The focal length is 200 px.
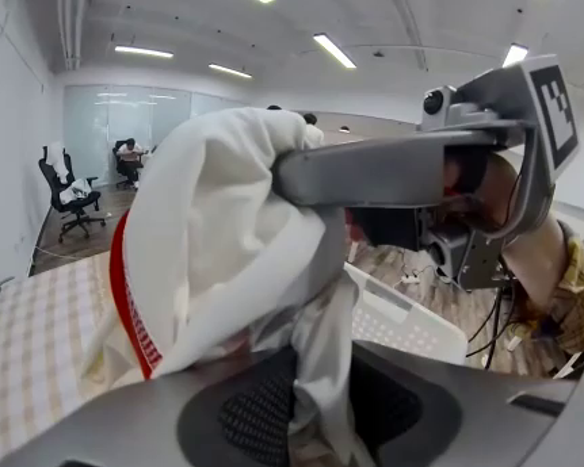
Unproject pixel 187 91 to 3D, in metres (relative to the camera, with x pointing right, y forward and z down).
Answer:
(-2.594, 4.216, -3.454)

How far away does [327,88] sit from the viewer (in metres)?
4.065

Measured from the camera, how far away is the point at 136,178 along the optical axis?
365.4 cm

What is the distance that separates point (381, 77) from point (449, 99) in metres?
4.753

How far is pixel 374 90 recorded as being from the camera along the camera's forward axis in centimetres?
353.7

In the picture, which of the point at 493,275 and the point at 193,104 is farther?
the point at 193,104

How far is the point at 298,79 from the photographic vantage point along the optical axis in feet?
14.029

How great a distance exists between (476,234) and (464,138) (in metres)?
0.060

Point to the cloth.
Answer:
(221, 221)

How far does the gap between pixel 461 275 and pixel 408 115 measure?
465.4 cm

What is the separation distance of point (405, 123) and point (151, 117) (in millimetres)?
5580

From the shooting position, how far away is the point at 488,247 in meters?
0.097

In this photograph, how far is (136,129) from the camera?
151.31 inches

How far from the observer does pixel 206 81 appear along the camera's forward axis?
4.393 m

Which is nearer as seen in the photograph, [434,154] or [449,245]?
[434,154]

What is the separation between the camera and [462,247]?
0.102 m

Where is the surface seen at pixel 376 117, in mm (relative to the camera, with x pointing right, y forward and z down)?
(1749, 3844, -2538)

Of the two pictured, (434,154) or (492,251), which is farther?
(492,251)
